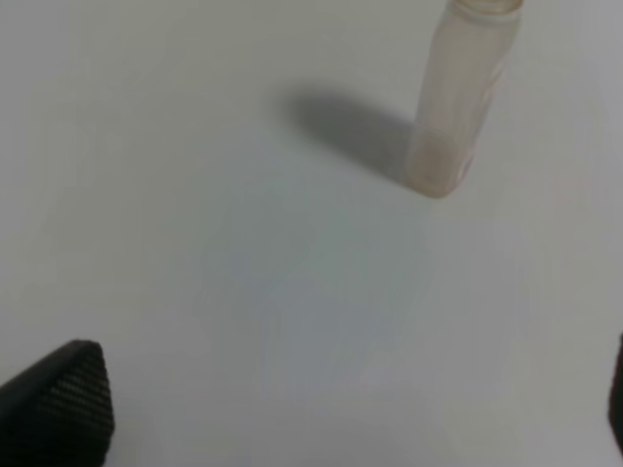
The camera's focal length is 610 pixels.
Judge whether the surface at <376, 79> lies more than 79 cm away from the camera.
no
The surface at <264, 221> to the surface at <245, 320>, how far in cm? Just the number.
8
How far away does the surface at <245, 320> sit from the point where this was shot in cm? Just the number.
40
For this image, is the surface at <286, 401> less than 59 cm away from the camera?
yes
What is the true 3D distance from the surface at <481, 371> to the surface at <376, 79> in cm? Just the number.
28
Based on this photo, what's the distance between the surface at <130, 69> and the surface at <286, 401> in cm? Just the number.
33
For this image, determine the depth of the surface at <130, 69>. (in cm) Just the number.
53
